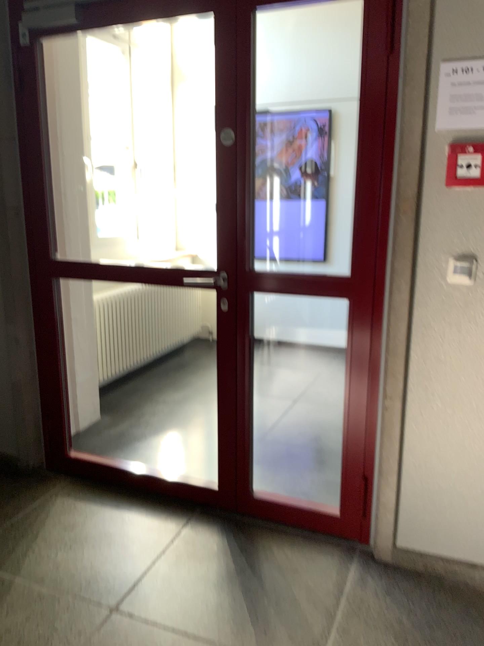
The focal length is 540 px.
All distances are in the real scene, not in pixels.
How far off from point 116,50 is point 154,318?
6.99ft

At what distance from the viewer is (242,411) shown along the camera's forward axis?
2.31m

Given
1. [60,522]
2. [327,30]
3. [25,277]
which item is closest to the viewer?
[60,522]

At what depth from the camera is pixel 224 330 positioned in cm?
226

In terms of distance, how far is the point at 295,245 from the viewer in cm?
485

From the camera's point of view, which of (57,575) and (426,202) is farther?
(57,575)

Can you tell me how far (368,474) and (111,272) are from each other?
141 centimetres

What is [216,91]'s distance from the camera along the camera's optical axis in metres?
2.05

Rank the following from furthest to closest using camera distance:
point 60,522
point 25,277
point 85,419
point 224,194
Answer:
point 85,419, point 25,277, point 60,522, point 224,194

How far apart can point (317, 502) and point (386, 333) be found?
91 cm

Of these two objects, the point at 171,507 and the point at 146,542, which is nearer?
the point at 146,542

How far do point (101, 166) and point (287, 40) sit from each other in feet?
6.23

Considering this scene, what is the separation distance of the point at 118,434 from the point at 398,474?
5.83 feet

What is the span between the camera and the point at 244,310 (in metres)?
2.21

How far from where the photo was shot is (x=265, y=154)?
187 inches

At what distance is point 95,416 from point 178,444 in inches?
27.7

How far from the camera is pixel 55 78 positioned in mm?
2756

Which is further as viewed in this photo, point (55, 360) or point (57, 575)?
point (55, 360)

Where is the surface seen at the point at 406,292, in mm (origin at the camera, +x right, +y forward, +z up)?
(565, 1882, 98)

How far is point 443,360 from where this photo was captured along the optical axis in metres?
1.90

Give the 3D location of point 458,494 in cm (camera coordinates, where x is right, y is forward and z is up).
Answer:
(79, 198, -63)

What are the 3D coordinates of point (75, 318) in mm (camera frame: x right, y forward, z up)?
(-946, 3064, 18)

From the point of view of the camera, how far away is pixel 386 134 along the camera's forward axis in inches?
73.5
